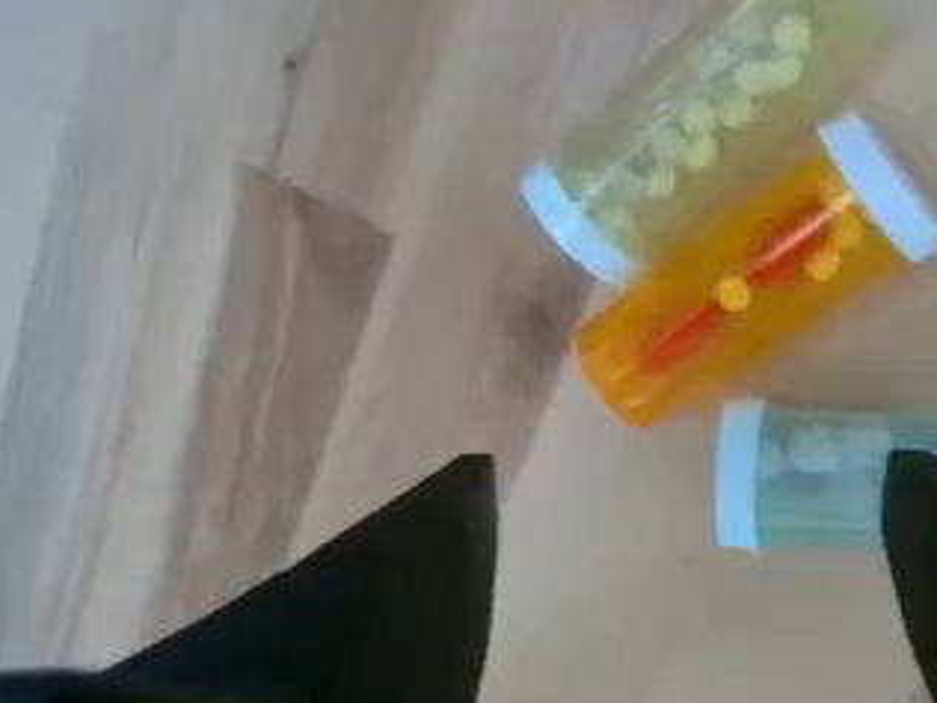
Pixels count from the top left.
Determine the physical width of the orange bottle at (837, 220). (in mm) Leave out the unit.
25
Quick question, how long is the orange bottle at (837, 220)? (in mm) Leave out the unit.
63
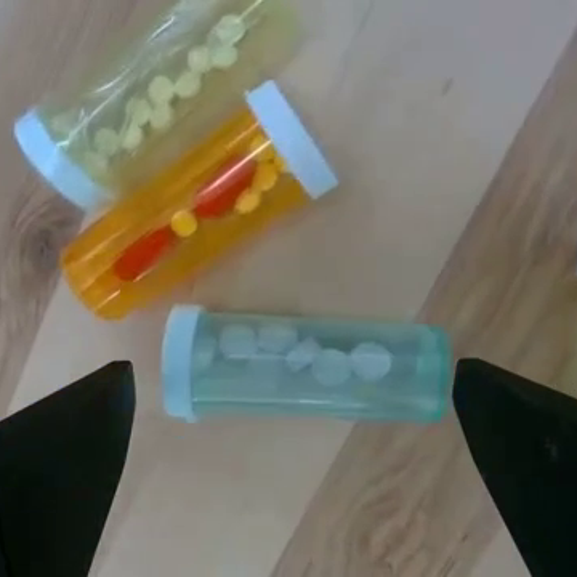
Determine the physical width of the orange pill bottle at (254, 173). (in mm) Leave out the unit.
23
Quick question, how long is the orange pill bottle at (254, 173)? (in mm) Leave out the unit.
63
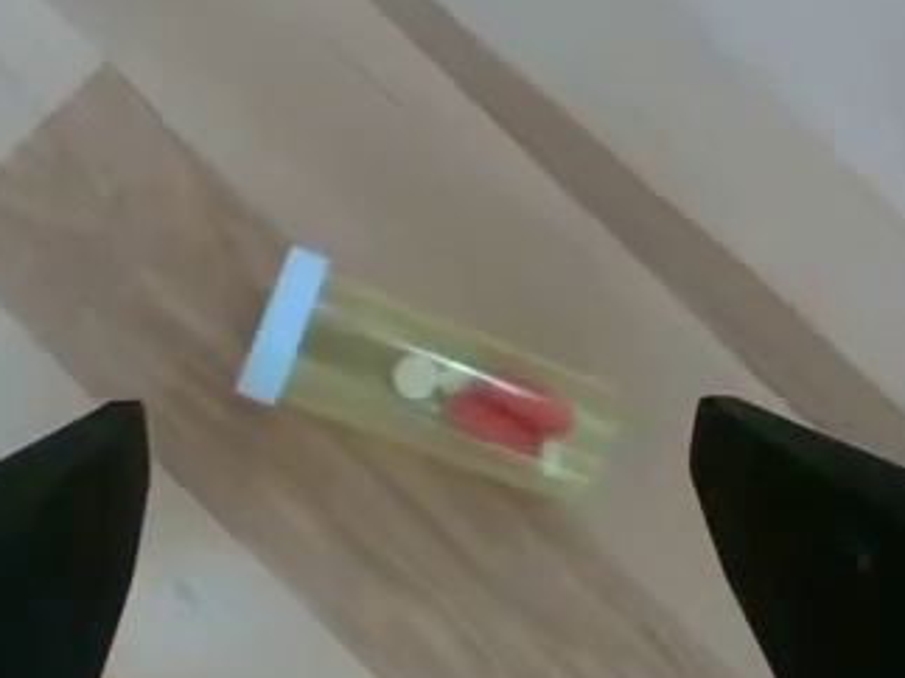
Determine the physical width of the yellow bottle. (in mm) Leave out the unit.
24
